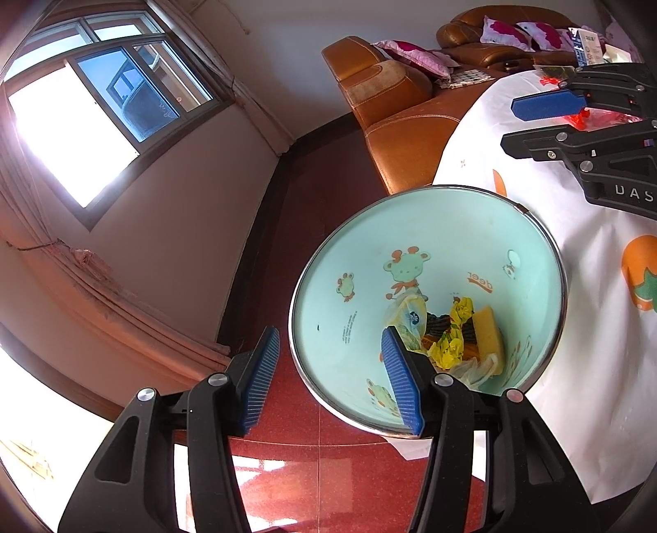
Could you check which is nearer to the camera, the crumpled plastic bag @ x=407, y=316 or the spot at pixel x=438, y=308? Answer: crumpled plastic bag @ x=407, y=316
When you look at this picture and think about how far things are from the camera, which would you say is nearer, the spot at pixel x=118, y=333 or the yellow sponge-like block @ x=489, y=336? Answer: yellow sponge-like block @ x=489, y=336
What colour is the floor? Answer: Dark red
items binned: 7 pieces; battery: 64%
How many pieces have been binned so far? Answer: 7 pieces
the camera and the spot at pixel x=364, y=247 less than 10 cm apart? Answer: no
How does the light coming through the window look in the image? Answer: Very bright and overexposed
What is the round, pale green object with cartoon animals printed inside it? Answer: It is an open bin with some rubbish in it.
